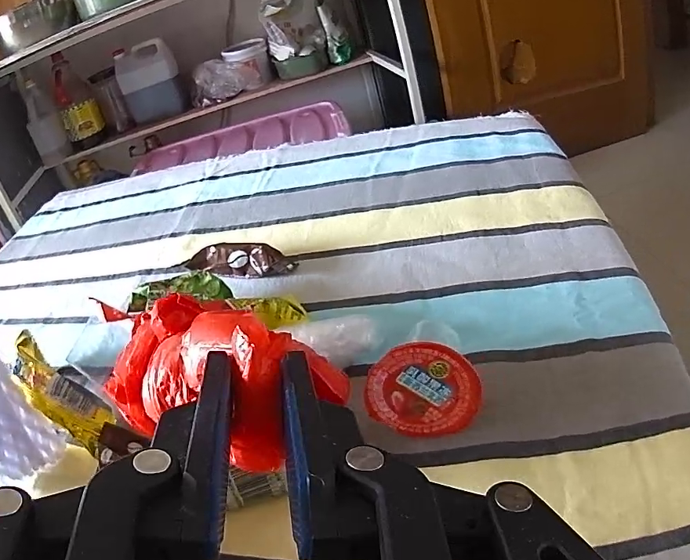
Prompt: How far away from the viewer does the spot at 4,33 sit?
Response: 82.8 cm.

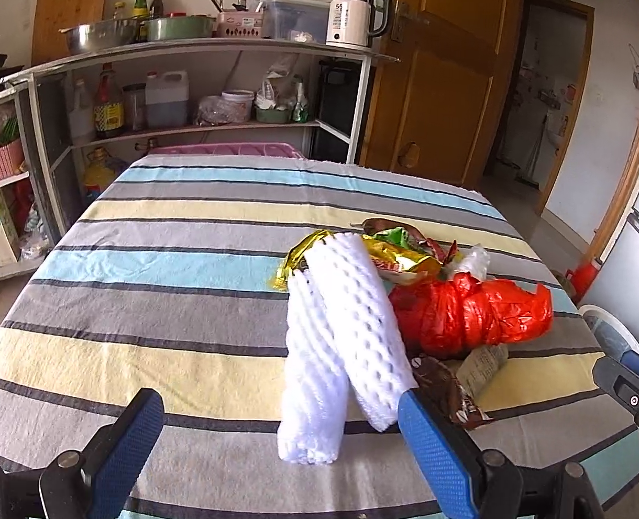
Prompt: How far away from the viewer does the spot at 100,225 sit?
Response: 27.7 cm.

